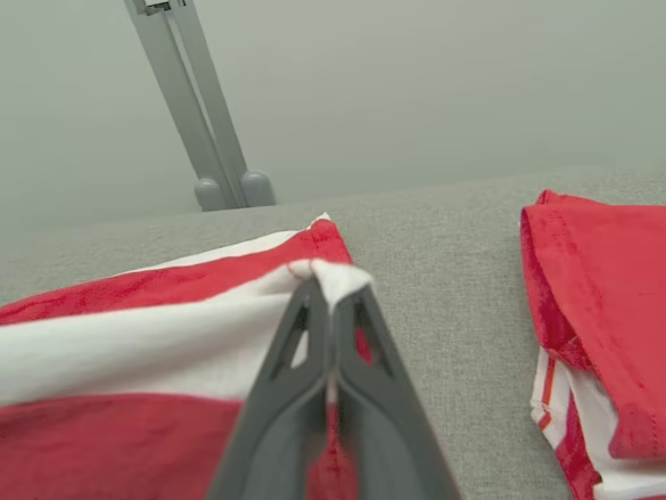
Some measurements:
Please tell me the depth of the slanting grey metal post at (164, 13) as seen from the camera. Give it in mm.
665
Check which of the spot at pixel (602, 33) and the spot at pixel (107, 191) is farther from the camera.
spot at pixel (107, 191)
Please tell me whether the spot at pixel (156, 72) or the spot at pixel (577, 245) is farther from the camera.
spot at pixel (156, 72)
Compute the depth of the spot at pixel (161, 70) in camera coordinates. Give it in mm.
709
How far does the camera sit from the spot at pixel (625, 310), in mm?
250
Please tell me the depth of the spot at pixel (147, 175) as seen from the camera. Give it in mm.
812
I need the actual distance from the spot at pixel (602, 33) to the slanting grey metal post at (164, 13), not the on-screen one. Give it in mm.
505
